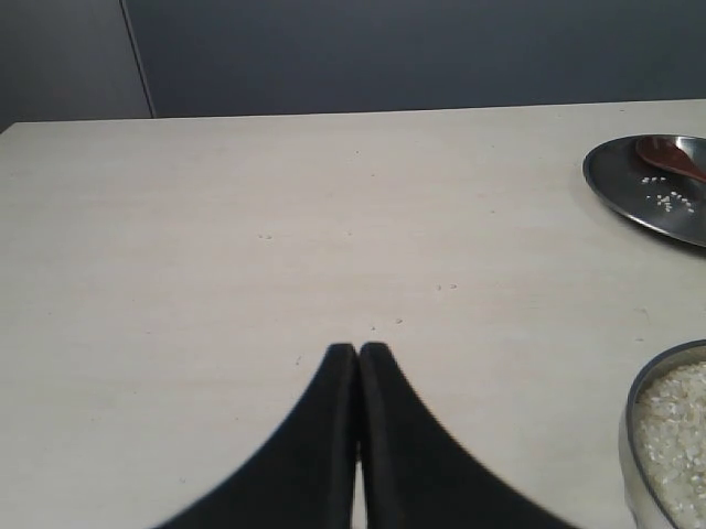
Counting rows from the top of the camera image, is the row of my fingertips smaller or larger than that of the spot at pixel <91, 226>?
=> Larger.
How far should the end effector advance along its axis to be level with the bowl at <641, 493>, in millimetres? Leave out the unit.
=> 59
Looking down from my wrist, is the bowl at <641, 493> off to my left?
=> No.
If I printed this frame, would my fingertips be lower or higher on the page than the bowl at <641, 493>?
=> Higher.
